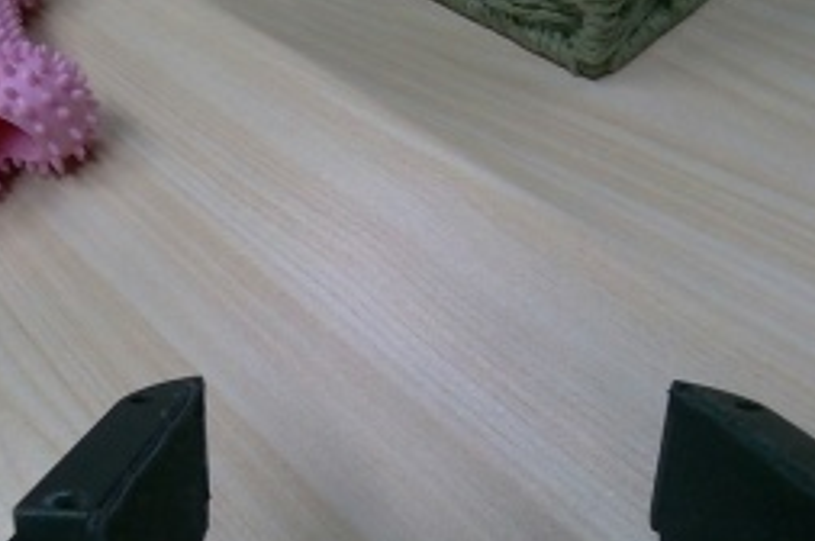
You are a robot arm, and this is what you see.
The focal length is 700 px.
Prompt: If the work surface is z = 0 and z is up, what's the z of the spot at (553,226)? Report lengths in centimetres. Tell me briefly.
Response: Measured up from the work surface, the spot at (553,226) is at 0.0cm.

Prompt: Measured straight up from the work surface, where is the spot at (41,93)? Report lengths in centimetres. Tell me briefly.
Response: Relative to the work surface, the height of the spot at (41,93) is 2.5cm.

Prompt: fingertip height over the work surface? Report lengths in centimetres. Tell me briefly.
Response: To bring its tips level with the work surface, the hand must descend 2.9cm.

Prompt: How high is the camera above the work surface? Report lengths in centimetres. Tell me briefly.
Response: The camera is 13.0cm above the work surface.

